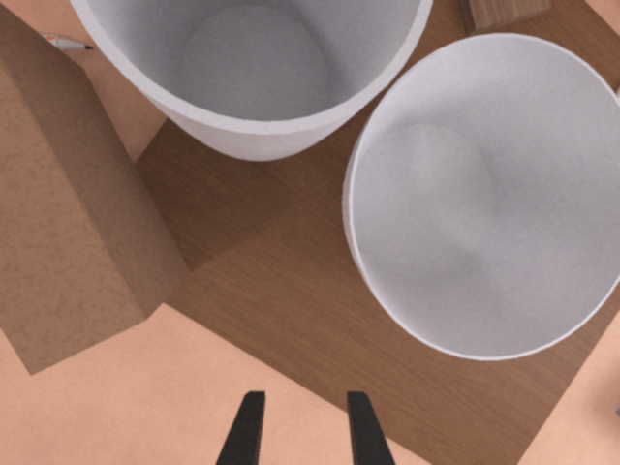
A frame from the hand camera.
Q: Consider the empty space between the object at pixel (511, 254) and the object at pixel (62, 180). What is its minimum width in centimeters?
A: 8.5 cm
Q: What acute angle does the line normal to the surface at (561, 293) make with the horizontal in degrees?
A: 10°
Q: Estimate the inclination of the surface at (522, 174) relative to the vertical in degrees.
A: 17°
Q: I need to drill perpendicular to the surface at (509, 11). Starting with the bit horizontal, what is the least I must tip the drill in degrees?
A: 90°
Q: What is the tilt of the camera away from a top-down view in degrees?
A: 10°
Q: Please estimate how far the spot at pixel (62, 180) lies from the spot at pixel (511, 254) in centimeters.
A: 23.9 cm
